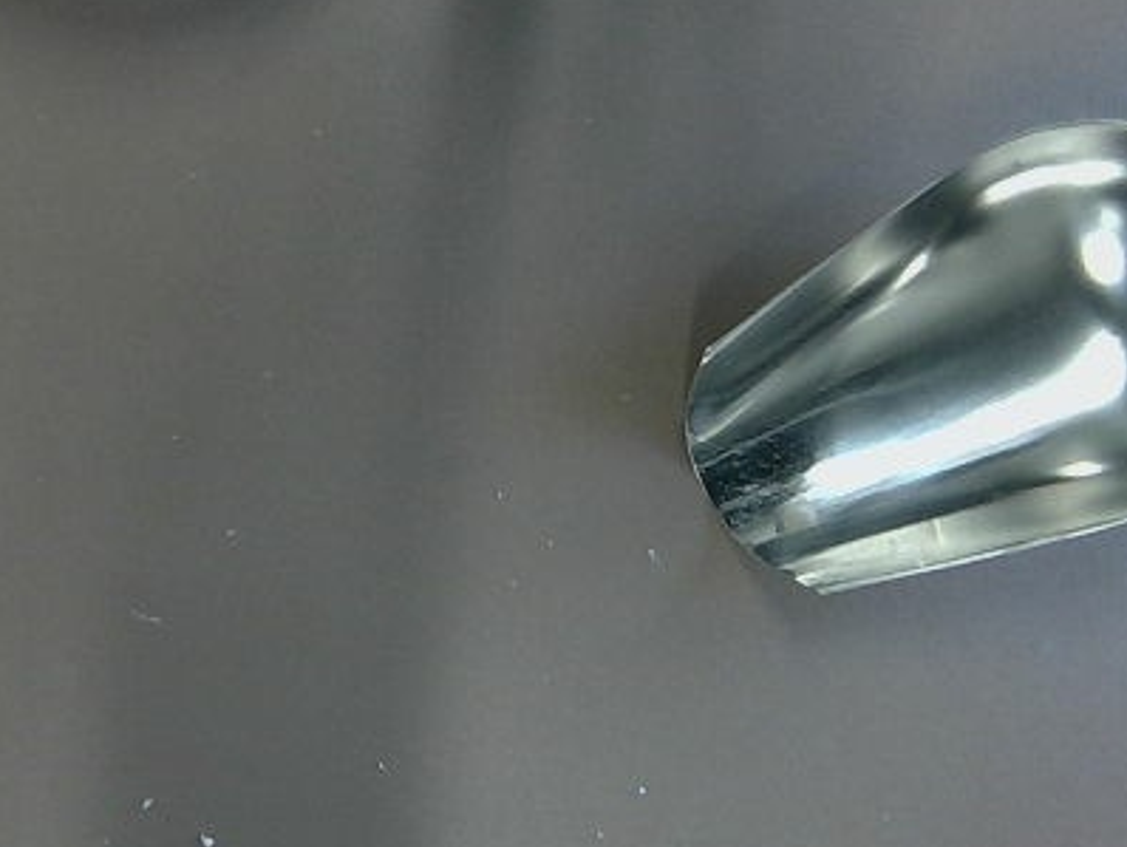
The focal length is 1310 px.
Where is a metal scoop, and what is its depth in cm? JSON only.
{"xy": [1054, 347], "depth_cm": 32.7}
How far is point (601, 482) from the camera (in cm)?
35.5
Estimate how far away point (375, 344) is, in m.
0.36
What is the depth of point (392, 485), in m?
0.36
